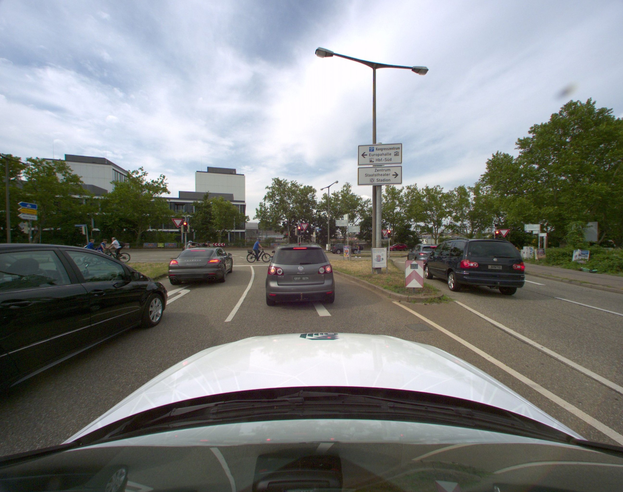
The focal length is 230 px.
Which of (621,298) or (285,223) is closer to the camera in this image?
(621,298)

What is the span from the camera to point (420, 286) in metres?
6.59

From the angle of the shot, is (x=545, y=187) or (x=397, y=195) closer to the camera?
(x=545, y=187)

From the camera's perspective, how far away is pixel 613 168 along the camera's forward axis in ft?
101

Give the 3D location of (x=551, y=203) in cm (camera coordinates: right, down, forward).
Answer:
(3319, -571, 3290)

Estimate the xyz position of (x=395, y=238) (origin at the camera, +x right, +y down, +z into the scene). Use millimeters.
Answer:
(18422, -1288, 53892)

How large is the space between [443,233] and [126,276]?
62.7 metres

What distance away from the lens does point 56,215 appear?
123 feet

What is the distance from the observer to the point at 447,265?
7.79 metres

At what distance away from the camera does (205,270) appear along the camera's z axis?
27.5 ft

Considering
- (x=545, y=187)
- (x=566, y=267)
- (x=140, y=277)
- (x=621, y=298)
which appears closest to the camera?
(x=140, y=277)

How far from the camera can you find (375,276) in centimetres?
921

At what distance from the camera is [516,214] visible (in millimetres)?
33267

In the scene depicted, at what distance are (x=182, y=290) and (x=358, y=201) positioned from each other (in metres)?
42.1

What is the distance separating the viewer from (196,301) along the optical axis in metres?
6.25

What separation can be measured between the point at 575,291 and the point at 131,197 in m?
45.9

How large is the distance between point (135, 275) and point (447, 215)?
57814 mm

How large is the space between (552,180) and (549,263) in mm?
27057

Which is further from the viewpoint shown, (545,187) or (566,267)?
(545,187)

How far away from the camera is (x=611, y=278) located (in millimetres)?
10748

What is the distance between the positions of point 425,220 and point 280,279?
50954 millimetres

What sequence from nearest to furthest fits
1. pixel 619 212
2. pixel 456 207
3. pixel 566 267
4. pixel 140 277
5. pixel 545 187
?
pixel 140 277 < pixel 566 267 < pixel 545 187 < pixel 619 212 < pixel 456 207

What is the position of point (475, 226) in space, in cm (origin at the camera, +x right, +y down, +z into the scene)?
(4039, -442, 5916)
